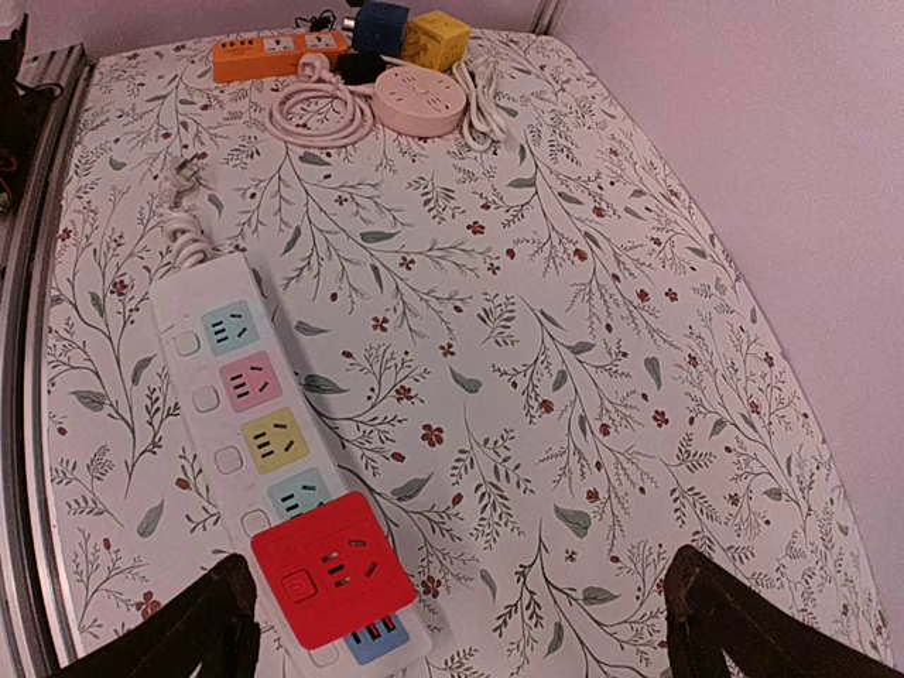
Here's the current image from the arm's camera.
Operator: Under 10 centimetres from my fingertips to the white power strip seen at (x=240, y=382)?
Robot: No
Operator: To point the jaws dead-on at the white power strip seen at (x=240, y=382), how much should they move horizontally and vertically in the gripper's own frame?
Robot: 13.5 centimetres to the left / 5.8 centimetres down
